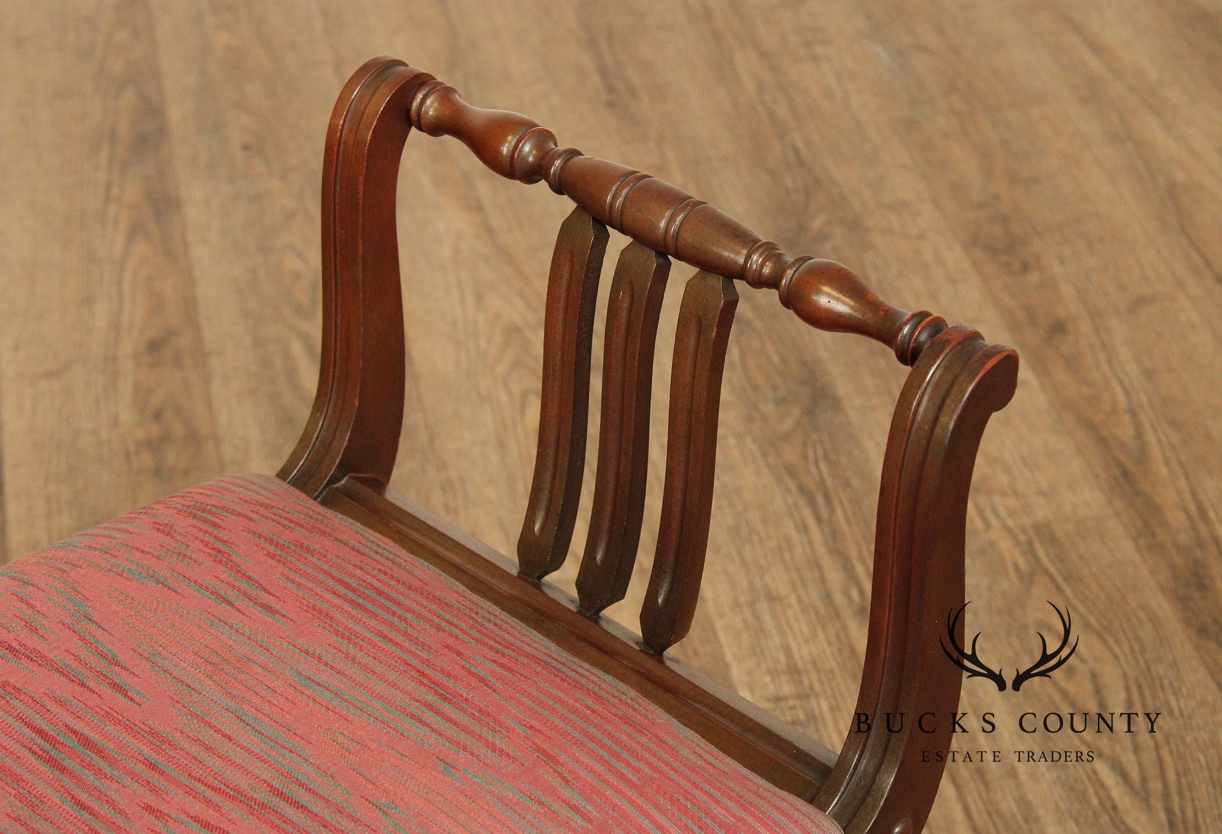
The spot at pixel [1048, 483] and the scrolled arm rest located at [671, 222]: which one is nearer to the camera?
scrolled arm rest located at [671, 222]
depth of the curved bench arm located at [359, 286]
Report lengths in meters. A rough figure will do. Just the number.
1.22
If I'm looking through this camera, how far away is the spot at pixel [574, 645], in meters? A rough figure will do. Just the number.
1.17
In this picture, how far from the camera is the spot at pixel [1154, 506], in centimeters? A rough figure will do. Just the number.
177
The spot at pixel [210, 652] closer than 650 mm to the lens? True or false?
False
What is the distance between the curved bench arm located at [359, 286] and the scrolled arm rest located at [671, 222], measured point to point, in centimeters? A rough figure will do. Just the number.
23
